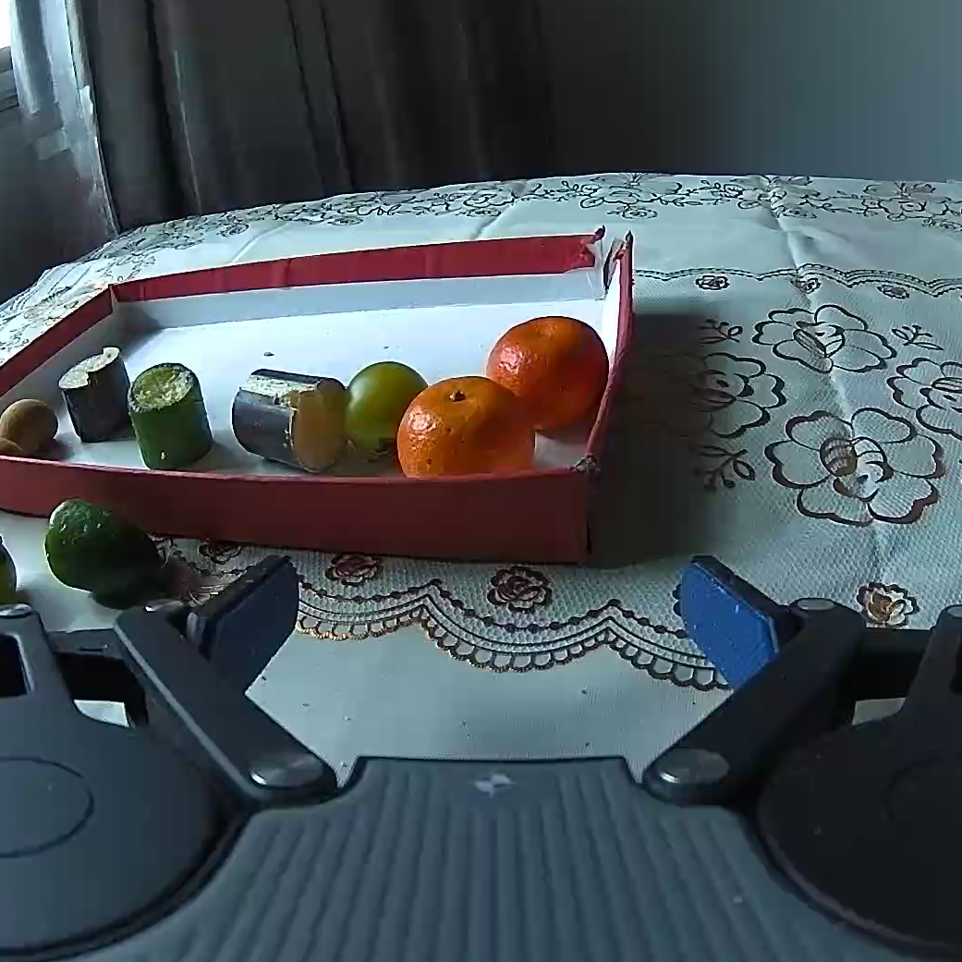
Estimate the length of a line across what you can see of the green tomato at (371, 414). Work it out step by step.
Physical span ≈ 3.4 cm
Endpoints: (354, 447), (399, 363)
Apparent span = √((399 − 354)² + (447 − 363)²) = 95 px
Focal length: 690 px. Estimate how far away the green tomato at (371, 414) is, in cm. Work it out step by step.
Depth = focal length × physical span ÷ apparent span = 690 × 3.4 ÷ 95 = 24.7 cm
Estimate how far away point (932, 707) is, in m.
0.058
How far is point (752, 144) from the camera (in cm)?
106.3
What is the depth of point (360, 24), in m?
0.900
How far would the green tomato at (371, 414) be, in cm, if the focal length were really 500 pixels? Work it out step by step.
Depth = focal length × physical span ÷ apparent span = 500 × 3.4 ÷ 95 = 17.9 cm
